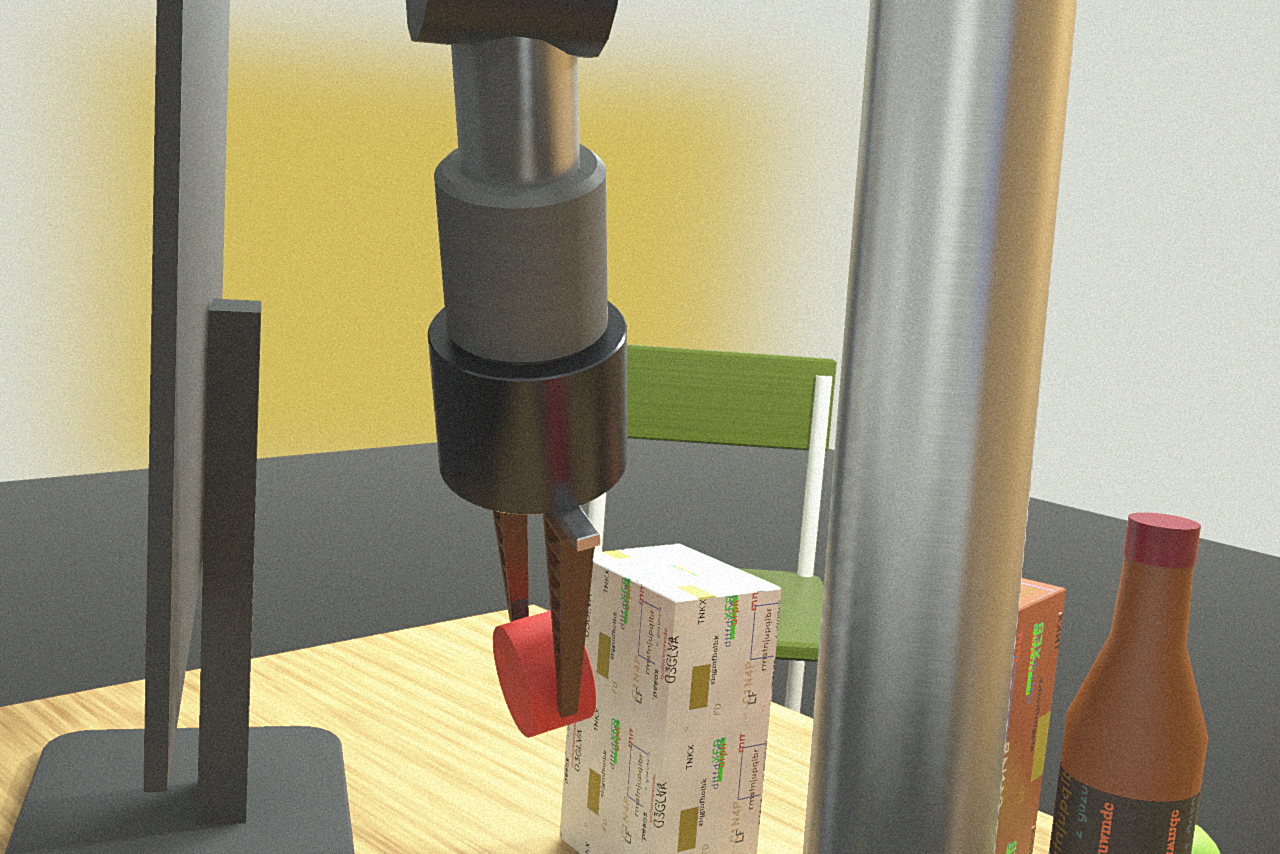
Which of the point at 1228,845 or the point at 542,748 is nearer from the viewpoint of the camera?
the point at 542,748

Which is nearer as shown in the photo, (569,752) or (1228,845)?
(569,752)

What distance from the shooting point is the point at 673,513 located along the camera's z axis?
511.0 cm

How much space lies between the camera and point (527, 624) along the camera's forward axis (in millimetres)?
651

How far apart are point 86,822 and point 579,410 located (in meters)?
0.410

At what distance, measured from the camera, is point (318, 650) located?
1.098 m

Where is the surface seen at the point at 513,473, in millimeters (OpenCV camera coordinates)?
(-47, 17, 558)

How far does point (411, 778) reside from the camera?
889mm

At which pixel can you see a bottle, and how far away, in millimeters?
(1138, 710), 644 millimeters

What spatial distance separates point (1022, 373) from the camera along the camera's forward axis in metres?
0.310

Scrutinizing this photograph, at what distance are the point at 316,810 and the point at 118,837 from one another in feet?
0.336

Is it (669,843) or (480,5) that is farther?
(669,843)

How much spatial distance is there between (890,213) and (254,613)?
3590 mm

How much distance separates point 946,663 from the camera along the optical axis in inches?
12.35

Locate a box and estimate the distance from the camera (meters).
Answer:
(672, 707), 0.736 meters

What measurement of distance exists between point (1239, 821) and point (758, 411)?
4.132 ft

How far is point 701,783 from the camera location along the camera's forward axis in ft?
2.480

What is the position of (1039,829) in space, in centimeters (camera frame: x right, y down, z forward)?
(23.4, 23.6, 88.3)

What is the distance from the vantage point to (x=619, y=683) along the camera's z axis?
2.523 feet
